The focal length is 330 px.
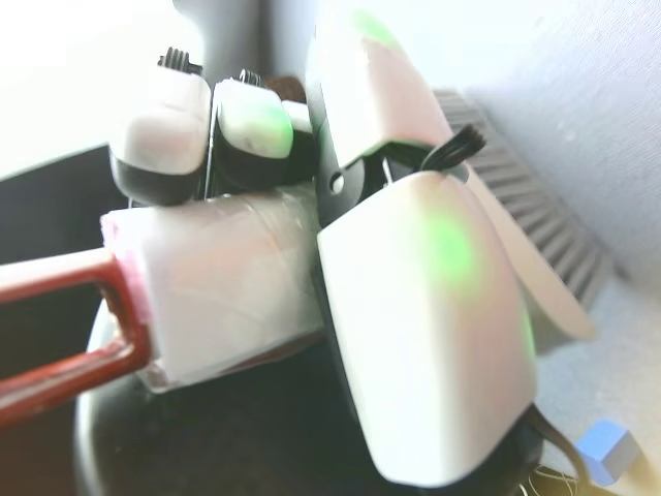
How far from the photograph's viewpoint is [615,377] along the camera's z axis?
211mm

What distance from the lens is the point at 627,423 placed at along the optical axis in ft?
0.72

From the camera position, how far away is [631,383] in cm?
20.2

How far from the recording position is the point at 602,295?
190 mm
